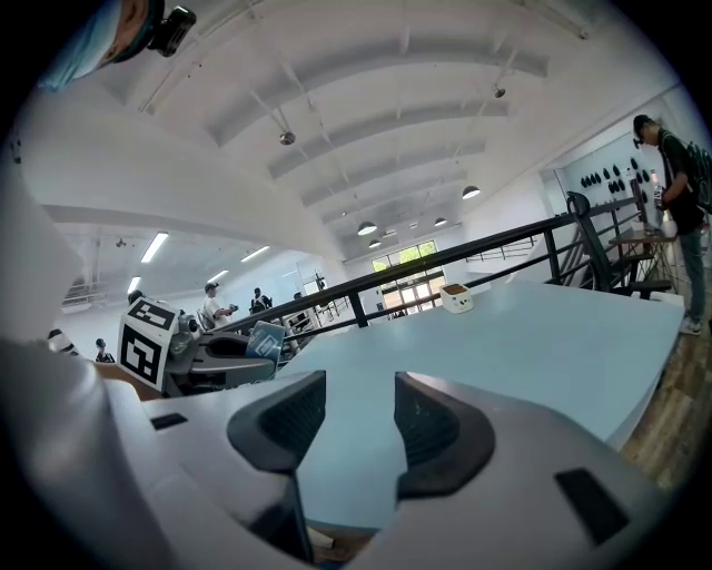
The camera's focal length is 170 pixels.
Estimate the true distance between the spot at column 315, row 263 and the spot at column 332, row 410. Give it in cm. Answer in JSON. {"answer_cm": 540.3}
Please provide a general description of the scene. Two dark-tipped gripper jaws extend over a pale blue table, on which a small white and yellow device rests near the far edge. A black railing runs behind the table, and another piece of equipment bearing black and white square markers is visible on the left. Several people are present in the bright, white-walled space, including one standing on the right who wears a dark cap and a backpack.
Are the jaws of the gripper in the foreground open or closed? Open
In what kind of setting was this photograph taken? A large indoor hall
